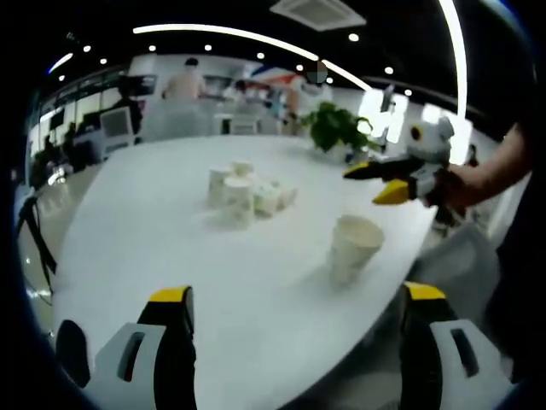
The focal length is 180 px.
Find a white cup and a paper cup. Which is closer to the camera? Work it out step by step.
White cup: at (359, 238), depth ≈ 22.4 cm
Paper cup: at (237, 209), depth ≈ 30.8 cm
Comparison: 22.4 < 30.8
Closer: white cup
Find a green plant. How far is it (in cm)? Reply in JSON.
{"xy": [334, 125], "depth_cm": 72.9}
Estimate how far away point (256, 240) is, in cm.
31.2
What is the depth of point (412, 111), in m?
3.67
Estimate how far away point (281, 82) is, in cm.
473.0
